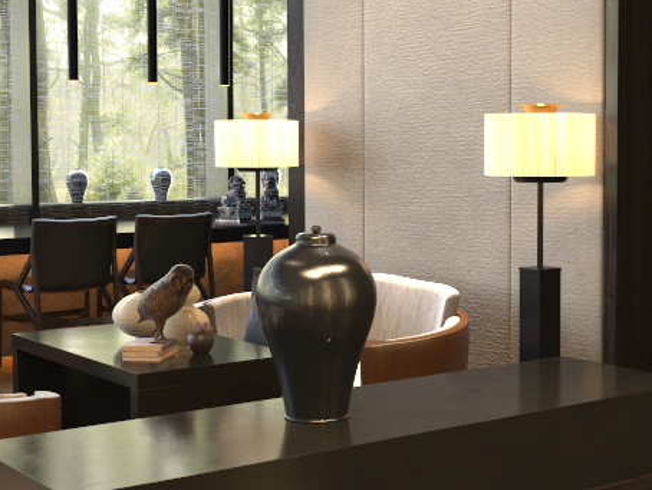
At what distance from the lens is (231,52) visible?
9.50m

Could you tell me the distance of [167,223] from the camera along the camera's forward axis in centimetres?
704

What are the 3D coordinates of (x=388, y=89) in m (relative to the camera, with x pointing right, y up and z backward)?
(0.27, 0.66, -5.41)

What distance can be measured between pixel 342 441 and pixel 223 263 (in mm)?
5236

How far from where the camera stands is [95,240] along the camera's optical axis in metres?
6.87

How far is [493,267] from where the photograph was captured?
16.1ft

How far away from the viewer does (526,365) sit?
3.98 metres

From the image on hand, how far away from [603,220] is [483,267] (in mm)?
674

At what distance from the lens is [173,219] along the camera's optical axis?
705cm

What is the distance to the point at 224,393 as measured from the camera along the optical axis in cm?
413

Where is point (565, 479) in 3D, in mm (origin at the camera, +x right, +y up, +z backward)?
(641, -628, -3387)

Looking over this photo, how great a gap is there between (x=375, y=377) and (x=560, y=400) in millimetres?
953

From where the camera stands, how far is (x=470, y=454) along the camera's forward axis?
3.19 m

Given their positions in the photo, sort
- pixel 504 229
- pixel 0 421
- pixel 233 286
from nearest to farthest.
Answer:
pixel 0 421, pixel 504 229, pixel 233 286

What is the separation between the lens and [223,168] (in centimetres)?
960

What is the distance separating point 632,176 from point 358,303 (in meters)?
1.59

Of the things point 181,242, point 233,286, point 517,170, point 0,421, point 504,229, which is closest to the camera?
point 0,421

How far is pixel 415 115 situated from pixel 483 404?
2.09m

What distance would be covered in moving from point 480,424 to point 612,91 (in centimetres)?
161

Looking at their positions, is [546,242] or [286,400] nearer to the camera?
[286,400]

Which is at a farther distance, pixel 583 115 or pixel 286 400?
pixel 583 115

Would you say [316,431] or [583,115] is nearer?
[316,431]

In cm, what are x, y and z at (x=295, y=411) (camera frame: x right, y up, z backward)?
(-8, -42, -324)
